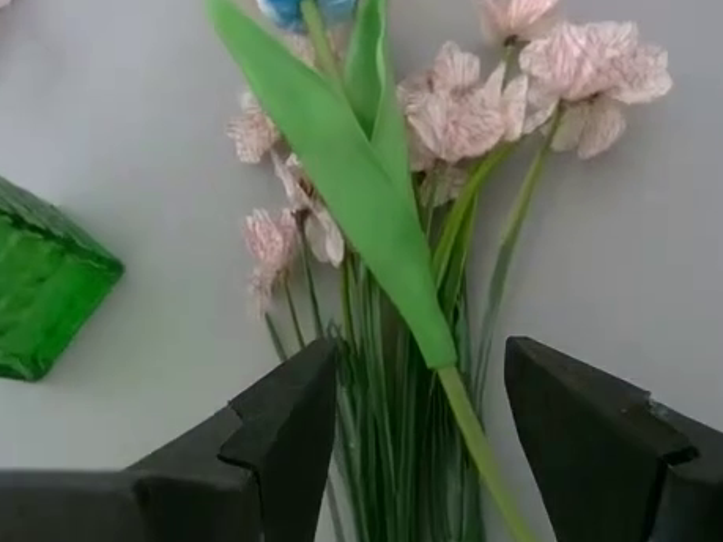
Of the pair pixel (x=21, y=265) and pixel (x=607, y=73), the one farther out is pixel (x=21, y=265).
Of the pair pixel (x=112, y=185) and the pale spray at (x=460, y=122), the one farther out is pixel (x=112, y=185).
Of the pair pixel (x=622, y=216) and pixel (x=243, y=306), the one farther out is pixel (x=243, y=306).
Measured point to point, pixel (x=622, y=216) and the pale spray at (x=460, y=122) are 5.2cm apart.
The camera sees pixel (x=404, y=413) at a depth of 13.0cm.
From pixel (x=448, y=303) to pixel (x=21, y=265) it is 12.5cm.
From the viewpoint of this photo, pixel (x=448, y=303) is 13.8cm away.
